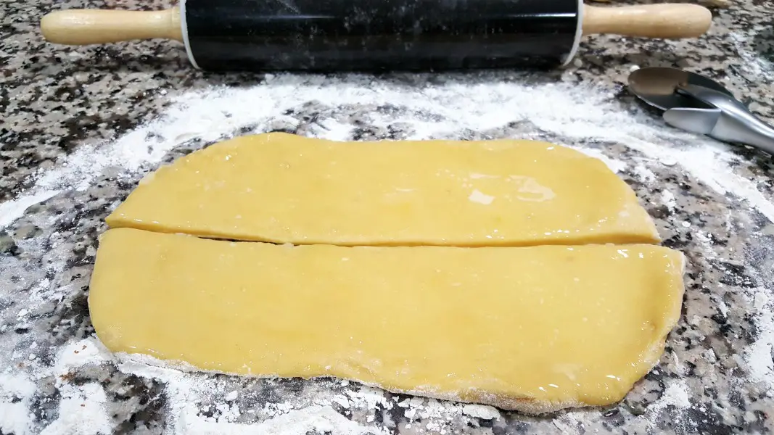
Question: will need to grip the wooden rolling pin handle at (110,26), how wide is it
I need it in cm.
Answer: Approximately 2.1 cm.

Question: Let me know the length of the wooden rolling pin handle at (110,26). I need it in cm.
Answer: Approximately 9.3 cm.

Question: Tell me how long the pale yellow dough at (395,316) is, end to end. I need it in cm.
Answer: Approximately 28.0 cm.

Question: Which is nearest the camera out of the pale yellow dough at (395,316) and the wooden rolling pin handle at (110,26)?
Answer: The pale yellow dough.

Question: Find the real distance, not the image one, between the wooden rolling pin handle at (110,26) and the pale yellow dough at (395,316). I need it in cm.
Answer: Approximately 28.7 cm.

